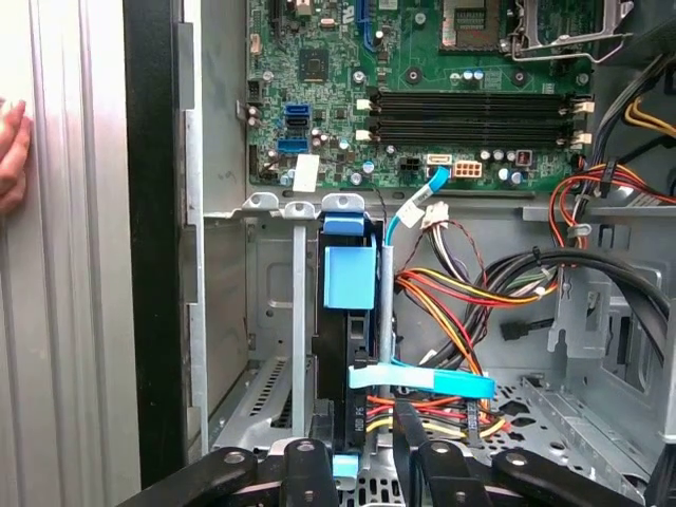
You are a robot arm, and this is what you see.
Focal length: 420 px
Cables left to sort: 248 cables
(1) Find the depth of the spot at pixel column 343, row 382. I need it in m. Leave out the unit.
Solution: 0.183
(2) What's the range from the camera to the spot at pixel column 242, row 414? I need it in m. Leave out the unit.
Solution: 0.233
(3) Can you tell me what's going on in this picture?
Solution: A dark gripper reaches into an open metal computer case with a circuit board, bundles of colourful cables and blue plastic parts, while someone's fingers show at the left edge.
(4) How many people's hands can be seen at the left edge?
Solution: Just one
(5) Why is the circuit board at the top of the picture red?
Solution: The circuit board at the top is actually green, not red.
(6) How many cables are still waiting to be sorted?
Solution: 248 cables
(7) How far away from the viewer does the disk at column 349, row 277 sit? I need it in m. Leave out the unit.
Solution: 0.174
